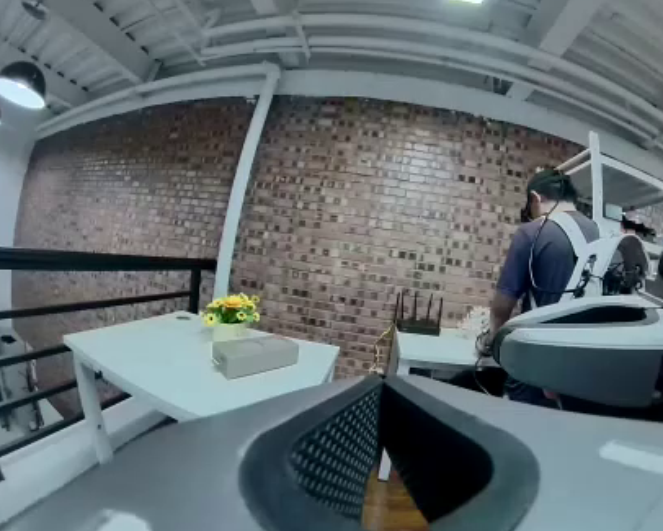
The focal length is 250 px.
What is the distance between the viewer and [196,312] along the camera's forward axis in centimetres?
175.4

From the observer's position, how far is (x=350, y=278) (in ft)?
5.546

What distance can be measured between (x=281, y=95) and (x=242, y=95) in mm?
369

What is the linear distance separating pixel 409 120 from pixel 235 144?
1.394 metres

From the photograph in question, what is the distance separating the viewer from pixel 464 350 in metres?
1.101

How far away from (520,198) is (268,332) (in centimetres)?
211.9

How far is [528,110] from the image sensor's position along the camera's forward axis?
1.404 metres

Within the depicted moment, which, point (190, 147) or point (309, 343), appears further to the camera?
point (190, 147)

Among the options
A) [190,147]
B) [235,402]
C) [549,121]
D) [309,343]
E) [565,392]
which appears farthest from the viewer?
[190,147]

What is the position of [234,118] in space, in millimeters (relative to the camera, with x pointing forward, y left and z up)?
(1923, 870, 1234)

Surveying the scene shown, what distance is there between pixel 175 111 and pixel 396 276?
2.567 meters

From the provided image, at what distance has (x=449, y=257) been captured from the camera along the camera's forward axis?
1555mm

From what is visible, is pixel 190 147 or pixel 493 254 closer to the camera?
pixel 493 254

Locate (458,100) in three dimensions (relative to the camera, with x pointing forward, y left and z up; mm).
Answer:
(1530, -934, 1305)

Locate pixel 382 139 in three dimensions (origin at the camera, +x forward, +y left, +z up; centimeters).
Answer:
(166.6, -35.2, 93.1)

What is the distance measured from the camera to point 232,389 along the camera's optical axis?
23.65 inches

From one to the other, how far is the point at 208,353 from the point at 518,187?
209.7 cm

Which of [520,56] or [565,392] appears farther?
[520,56]

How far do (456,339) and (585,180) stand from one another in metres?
1.374

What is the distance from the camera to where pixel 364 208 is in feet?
5.514

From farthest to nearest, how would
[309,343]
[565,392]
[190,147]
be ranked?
[190,147], [309,343], [565,392]

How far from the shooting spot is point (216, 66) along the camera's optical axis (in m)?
1.921

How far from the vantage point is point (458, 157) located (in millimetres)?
1550
